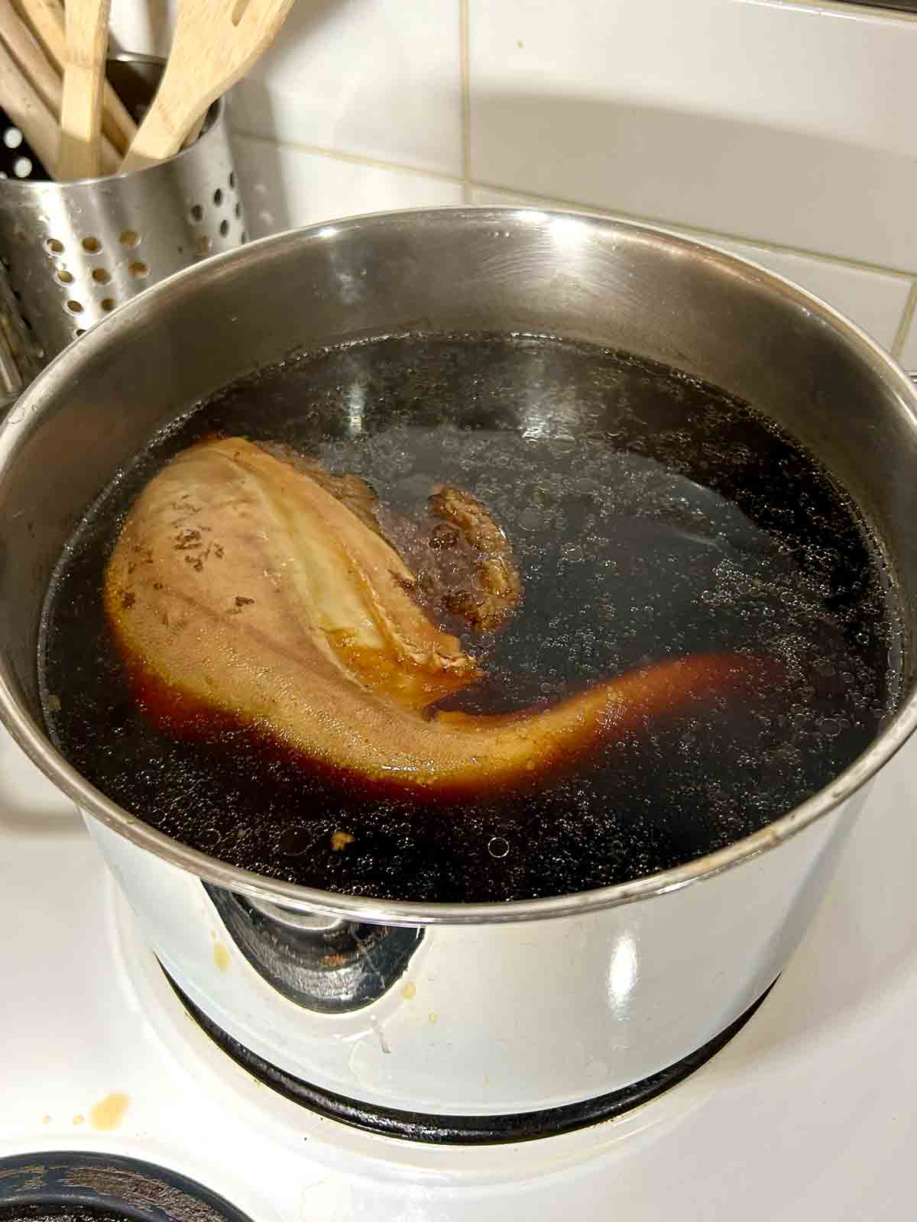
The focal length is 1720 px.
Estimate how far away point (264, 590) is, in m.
0.485
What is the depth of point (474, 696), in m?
0.468
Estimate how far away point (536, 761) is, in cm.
45.1
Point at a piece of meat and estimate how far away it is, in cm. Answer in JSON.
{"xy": [339, 633], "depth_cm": 48.1}
